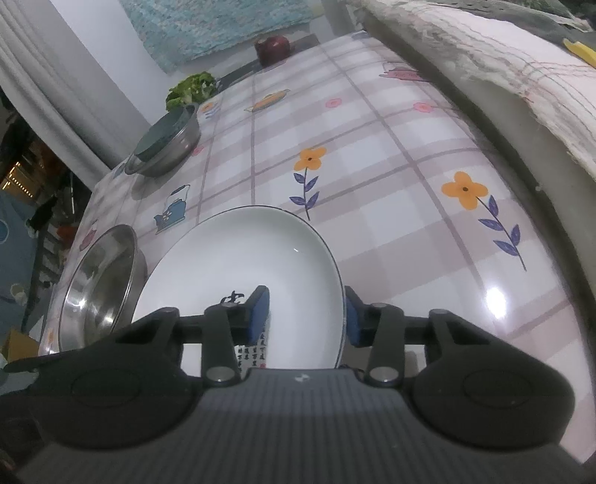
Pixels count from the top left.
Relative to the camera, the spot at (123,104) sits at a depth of 141.1 centimetres.
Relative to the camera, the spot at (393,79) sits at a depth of 29.5 centimetres.
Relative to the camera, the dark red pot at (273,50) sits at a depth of 58.5 centimetres.
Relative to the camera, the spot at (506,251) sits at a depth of 14.0 centimetres.
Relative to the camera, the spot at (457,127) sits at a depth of 22.2 centimetres.
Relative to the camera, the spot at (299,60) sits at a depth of 46.2 centimetres.
